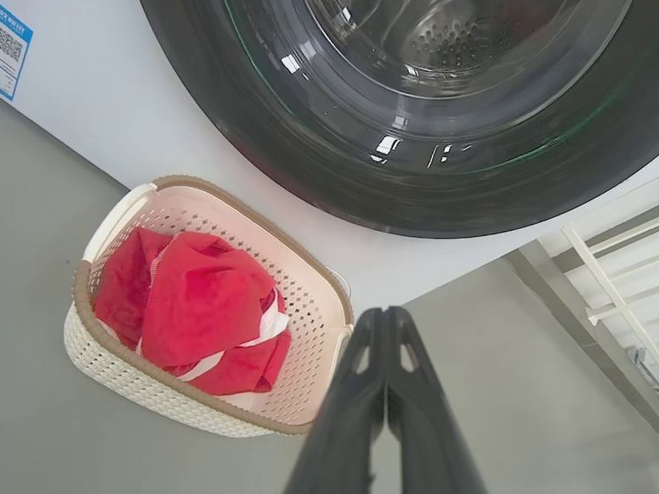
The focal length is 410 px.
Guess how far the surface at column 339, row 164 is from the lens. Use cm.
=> Looks like 41.4 cm.
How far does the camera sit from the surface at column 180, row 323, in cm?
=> Somewhere near 39.7 cm.
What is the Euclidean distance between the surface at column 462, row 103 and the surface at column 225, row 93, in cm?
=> It's about 22.4 cm.
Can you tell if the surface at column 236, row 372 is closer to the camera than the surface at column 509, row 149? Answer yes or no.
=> no
